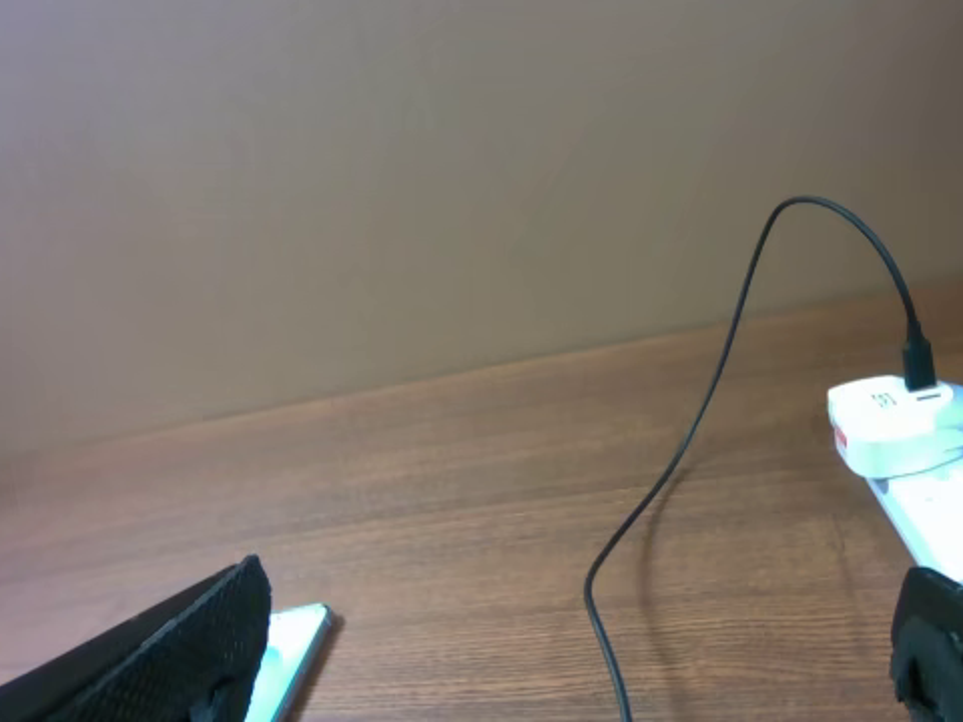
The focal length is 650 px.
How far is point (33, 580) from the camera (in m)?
0.511
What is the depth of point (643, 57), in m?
0.524
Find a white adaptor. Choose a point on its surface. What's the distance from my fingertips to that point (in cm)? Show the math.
Where the fingertips would meet: at (580, 598), depth ≈ 9.5 cm
White adaptor: at (905, 430), depth ≈ 32.0 cm
Forward = object depth − fingertip depth = 32.0 − 9.5 = 22.5 cm
Right of the fingertips ≈ 16.0 cm
Down from the fingertips ≈ 0.0 cm
Straight-line distance = √(forward² + right² + down²) = √(22.5² + 16.0² + 0.0²) = 27.6 cm
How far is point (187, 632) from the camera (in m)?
0.076
